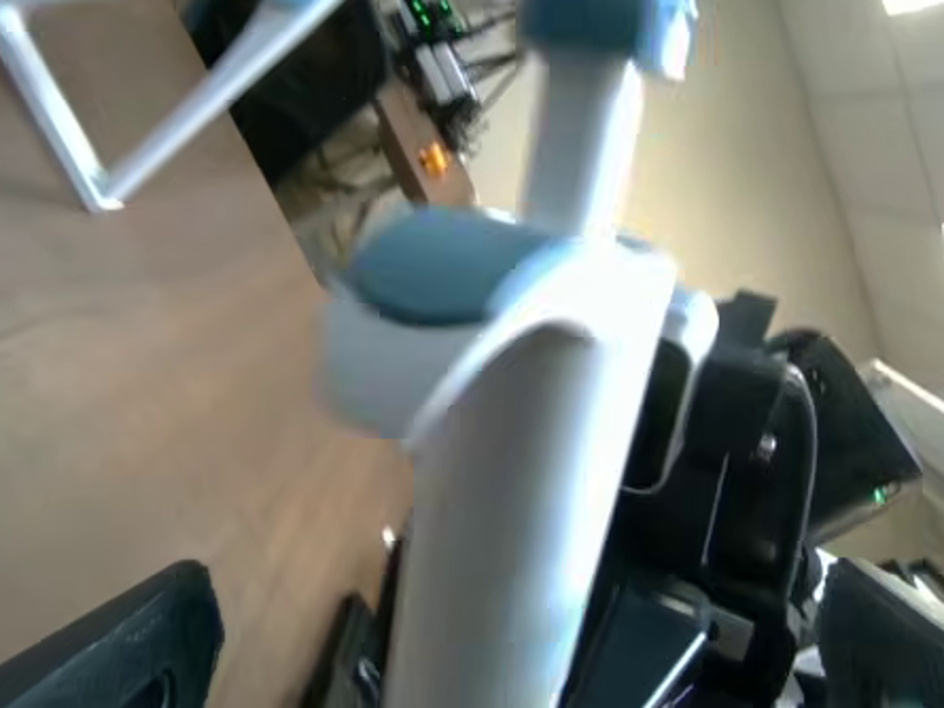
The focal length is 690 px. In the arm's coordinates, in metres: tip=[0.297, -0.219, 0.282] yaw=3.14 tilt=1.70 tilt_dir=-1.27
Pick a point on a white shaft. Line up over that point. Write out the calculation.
White shaft: pixel (527, 452)
Where the gripper would land: (421, 633)
Offset right in the picture ≈ -0.021 m, ignoring height (the point only appears right of the landing spot because of the viewpoint)
Offset up in the picture ≈ -0.012 m, ignoring height (the point only appears above the landing spot because of the viewpoint)
Picture right, in the arm's axes = (cos(yaw), sin(yaw)) = (cos(3.14), sin(3.14)) = (-1.000, 0.002)
Picture up, in the arm's axes = (-sin(yaw), cos(yaw)) = (-0.002, -1.000)
Move = offset right × picture right + offset up × picture up = -0.021 × (-1.000, 0.002) + (-0.012) × (-0.002, -1.000) = (0.021, 0.012) m
New position = tip + move = (0.297, -0.219) + (0.021, 0.012) = (0.318, -0.207) m
Length of the move = √(0.021² + 0.012²) = 0.024 m
Lined up to begin with (within 0.02 m)? 0.024 ≥ 0.02, so no
